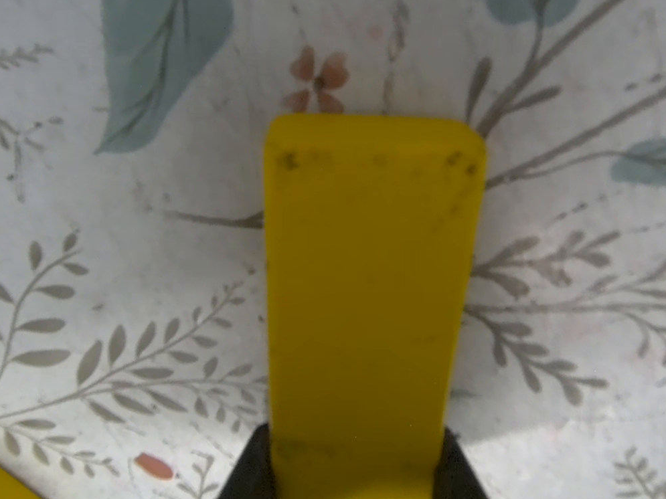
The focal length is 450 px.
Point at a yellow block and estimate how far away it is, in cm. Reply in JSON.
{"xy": [345, 383], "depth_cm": 7.5}
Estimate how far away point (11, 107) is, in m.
0.07
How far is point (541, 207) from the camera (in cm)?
7.5
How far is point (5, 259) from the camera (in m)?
0.09
